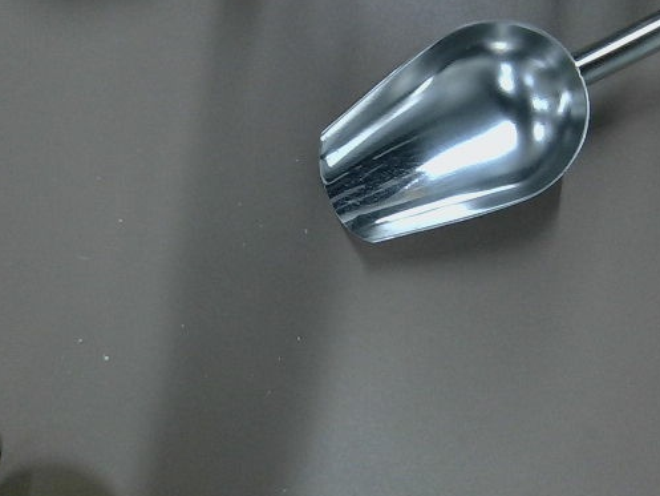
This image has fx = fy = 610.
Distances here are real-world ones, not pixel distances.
point [486, 221] to point [421, 295] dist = 5.7 cm
point [399, 123] depth (from camera) = 33.9 cm
estimated depth of point [486, 221] = 35.7 cm
sensor-to-point [470, 382] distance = 35.3 cm
